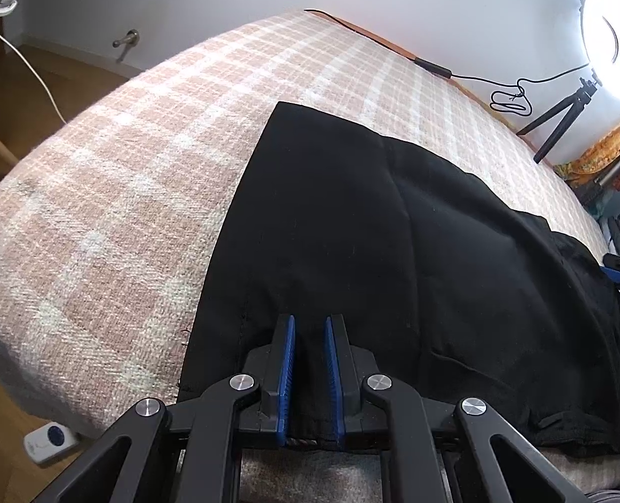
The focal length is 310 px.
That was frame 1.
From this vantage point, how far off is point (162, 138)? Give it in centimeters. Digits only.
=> 15.1
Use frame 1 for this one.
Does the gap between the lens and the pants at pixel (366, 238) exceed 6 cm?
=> yes
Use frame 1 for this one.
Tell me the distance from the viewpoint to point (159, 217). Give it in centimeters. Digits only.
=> 12.7
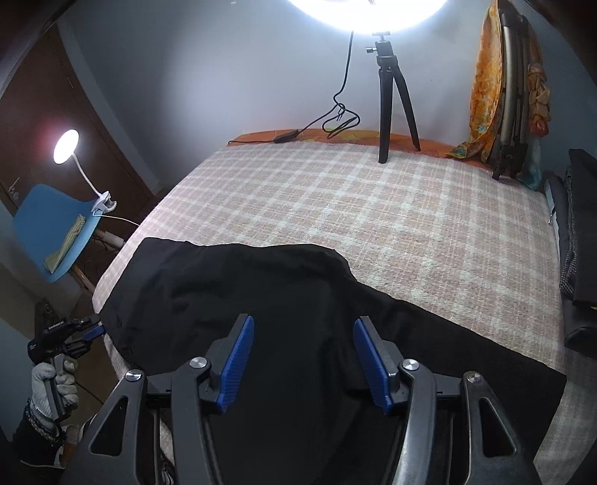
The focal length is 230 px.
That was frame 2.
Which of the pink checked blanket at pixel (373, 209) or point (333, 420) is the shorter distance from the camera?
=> point (333, 420)
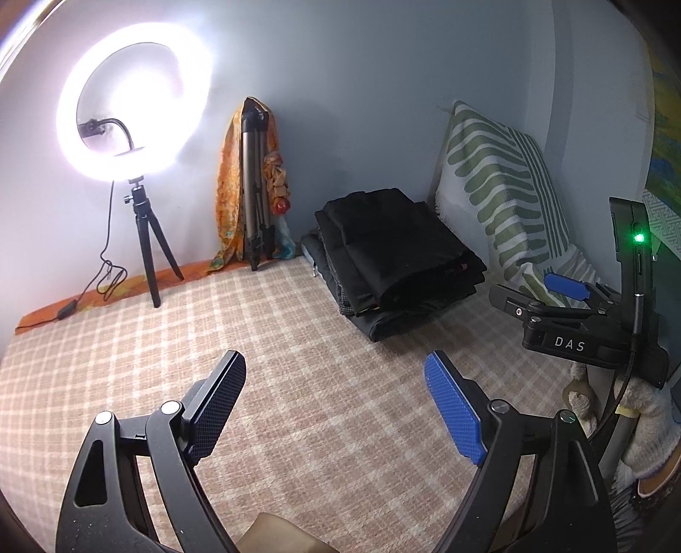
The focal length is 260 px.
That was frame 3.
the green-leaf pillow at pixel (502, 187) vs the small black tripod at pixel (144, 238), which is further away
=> green-leaf pillow
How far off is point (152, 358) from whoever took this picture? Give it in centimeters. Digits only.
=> 29.8
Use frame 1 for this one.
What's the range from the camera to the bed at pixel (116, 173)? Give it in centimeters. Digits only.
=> 13.0
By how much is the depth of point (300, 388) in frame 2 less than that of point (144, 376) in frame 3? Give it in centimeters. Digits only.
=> 10.0
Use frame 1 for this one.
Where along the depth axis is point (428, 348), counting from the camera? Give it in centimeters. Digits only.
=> 12.7
